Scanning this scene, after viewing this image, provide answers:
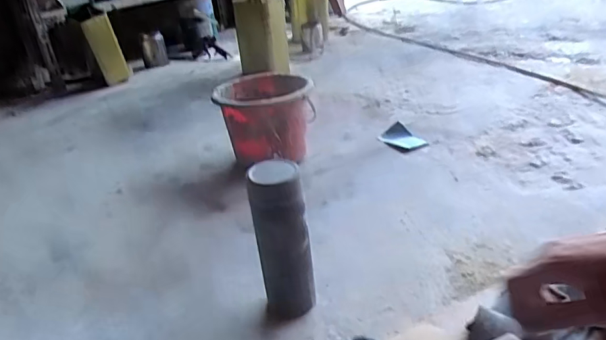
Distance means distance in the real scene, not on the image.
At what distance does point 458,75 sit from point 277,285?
41.63 inches

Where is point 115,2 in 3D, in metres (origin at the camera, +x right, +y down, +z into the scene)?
(-0.673, -0.600, 1.756)

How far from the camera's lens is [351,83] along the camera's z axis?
4.864 ft

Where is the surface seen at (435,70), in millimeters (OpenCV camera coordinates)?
(415, -310, 1533)

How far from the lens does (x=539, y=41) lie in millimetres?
1786

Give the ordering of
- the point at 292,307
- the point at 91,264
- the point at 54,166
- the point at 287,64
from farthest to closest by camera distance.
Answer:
the point at 287,64
the point at 54,166
the point at 91,264
the point at 292,307

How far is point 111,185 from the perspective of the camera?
105.6cm

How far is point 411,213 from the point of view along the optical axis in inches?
33.35

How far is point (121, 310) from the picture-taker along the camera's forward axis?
69.4 cm

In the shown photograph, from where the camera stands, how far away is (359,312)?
664 millimetres

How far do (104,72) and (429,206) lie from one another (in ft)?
4.12

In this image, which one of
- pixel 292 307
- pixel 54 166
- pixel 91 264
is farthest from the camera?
pixel 54 166

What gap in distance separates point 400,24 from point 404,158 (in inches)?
52.24

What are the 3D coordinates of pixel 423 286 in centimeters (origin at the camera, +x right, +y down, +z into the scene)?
(17.1, 16.5, 69.7)

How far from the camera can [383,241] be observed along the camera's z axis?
79.8 cm

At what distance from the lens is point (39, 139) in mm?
1345

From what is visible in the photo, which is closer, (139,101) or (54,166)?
(54,166)

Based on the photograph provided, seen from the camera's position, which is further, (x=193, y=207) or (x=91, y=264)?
(x=193, y=207)

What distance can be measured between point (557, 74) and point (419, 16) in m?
0.97

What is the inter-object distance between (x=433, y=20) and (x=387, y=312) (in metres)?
1.82

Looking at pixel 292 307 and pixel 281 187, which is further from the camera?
pixel 292 307

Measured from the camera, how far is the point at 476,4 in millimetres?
2340

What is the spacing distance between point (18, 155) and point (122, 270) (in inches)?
27.46
